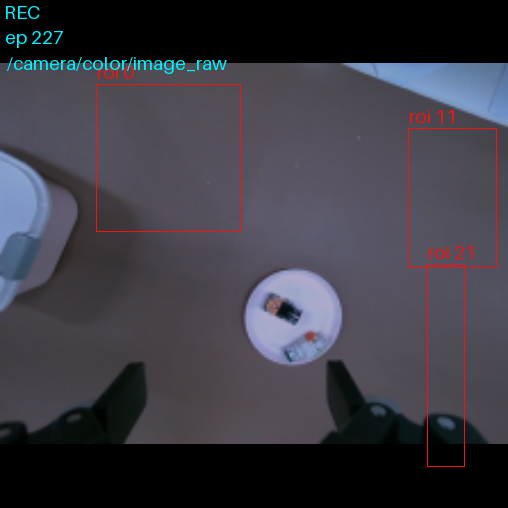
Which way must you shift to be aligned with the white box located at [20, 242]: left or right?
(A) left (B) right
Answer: (A)
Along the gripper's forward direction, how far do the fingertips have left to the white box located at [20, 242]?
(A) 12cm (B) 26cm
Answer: (B)
